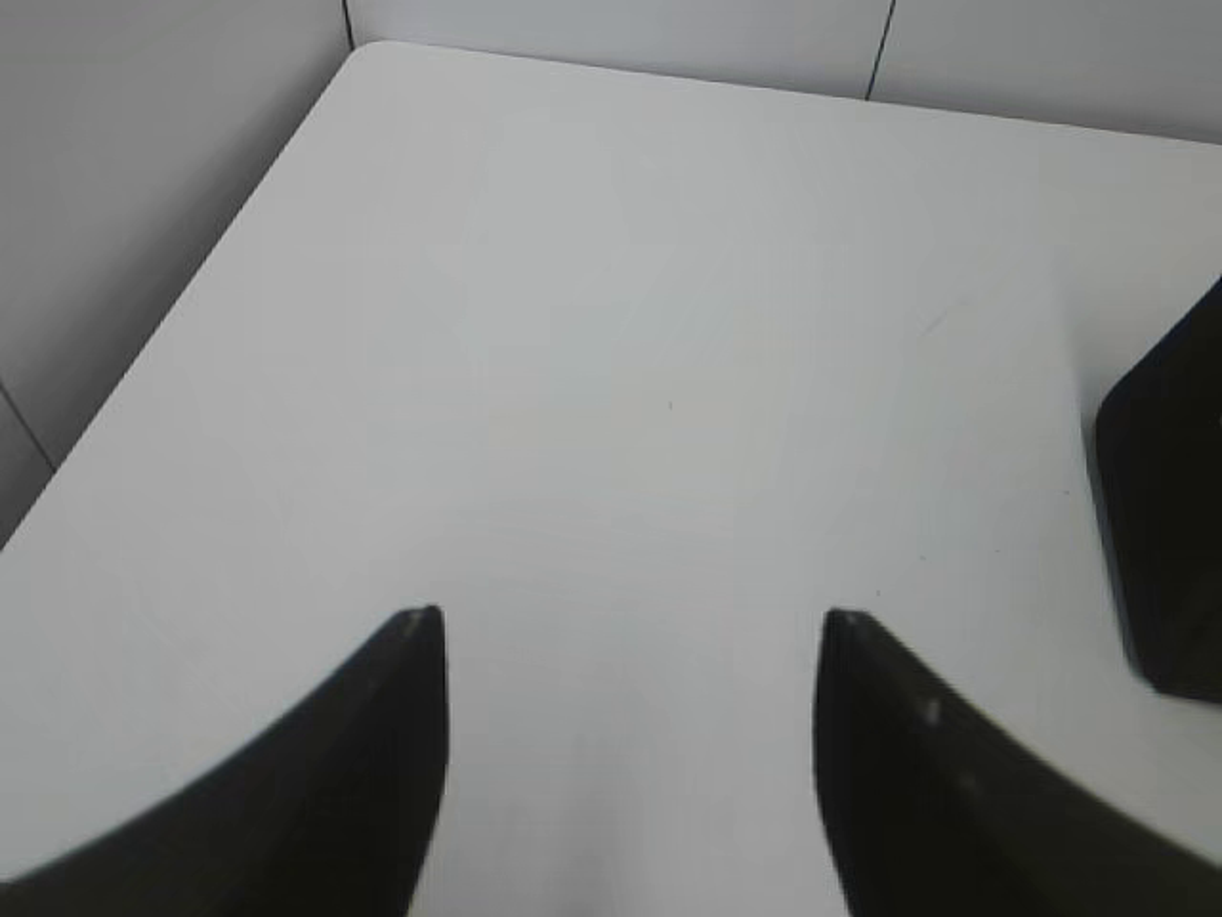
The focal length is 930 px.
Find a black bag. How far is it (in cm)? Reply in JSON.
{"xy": [1165, 518], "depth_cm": 34.1}
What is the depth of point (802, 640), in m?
0.34
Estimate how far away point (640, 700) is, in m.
0.32
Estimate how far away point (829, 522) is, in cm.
37.6
